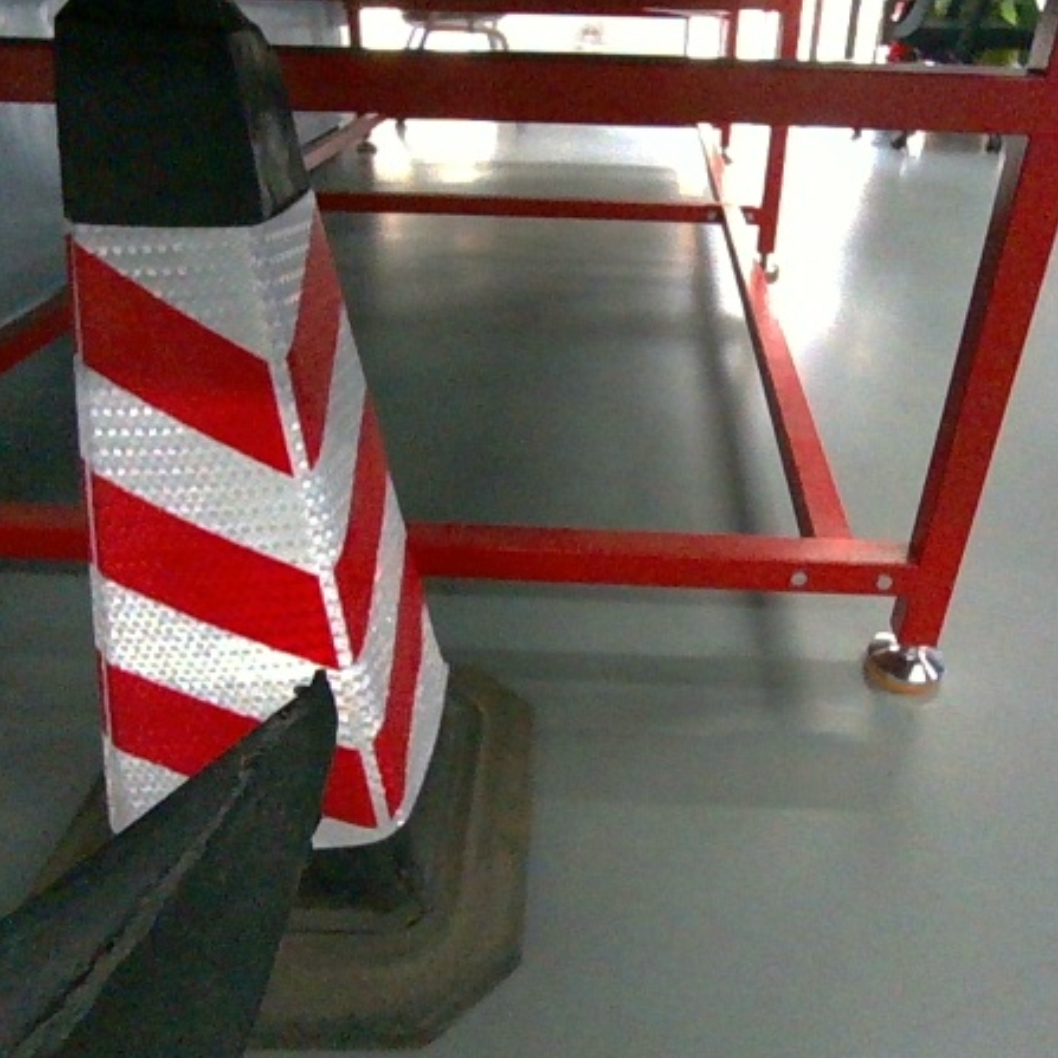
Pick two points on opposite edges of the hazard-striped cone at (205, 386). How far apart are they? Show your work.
True size ≈ 16.0 cm
Edge pixels: (80, 396), (363, 375)
Size in pixels = sqrt((363 - 80)^2 + (396 - 375)^2) = 284 px
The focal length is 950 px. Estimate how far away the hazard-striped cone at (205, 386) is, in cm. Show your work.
Distance from the camera = focal length * true size / size in pixels = 950 * 16.0 / 284 = 53.5 cm
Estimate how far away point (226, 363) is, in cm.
49.1
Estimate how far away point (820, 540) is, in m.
0.891
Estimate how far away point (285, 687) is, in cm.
57.5
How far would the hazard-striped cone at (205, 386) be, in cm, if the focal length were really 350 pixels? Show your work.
Distance from the camera = focal length * true size / size in pixels = 350 * 16.0 / 284 = 19.7 cm
